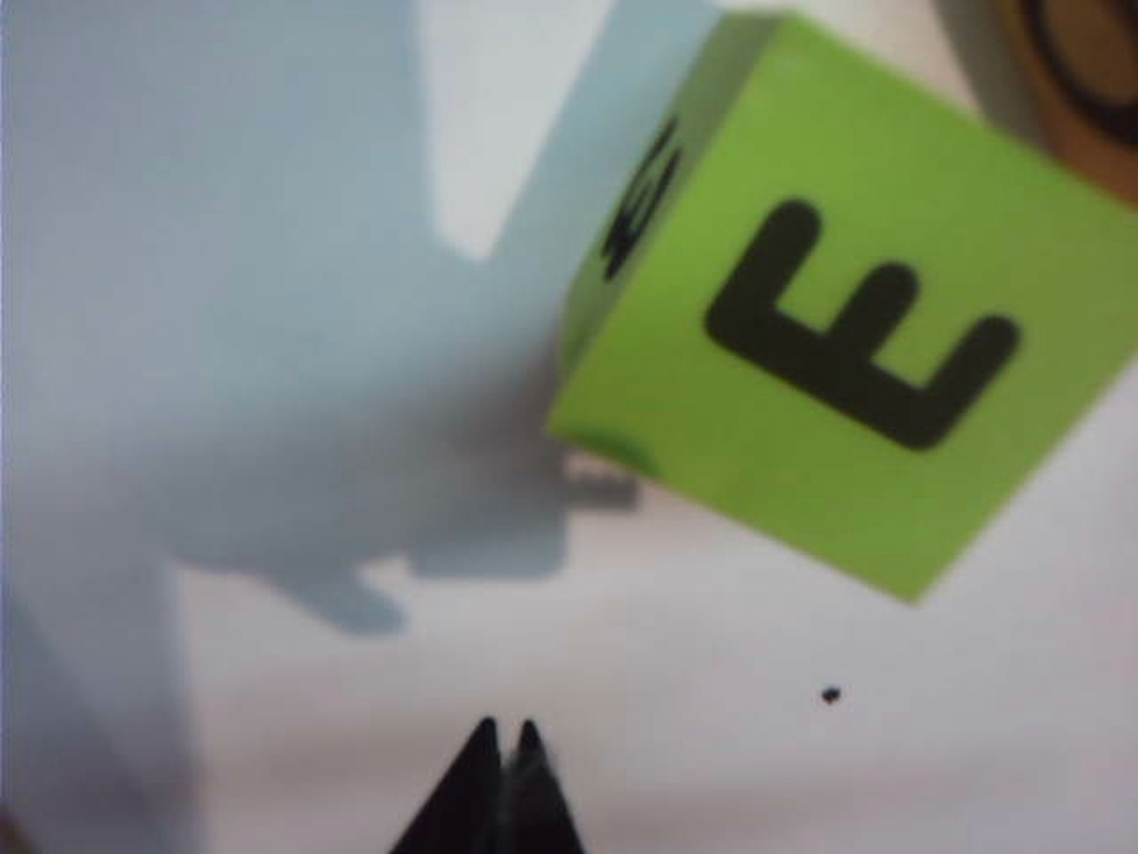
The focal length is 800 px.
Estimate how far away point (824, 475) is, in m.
0.102
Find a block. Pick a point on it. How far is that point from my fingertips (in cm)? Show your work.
Where the fingertips would meet: at (505, 753), depth ≈ 9.5 cm
Block: at (847, 306), depth ≈ 9.3 cm
Ahead = object depth - fingertip depth = 9.3 - 9.5 = -0.2 cm
Right of the fingertips ≈ 3.9 cm
Down from the fingertips ≈ -5.2 cm
Straight-line distance = √(ahead² + right² + down²) = √((-0.2)² + 3.9² + (-5.2)²) = 6.5 cm
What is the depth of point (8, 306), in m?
0.153
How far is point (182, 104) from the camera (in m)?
0.136
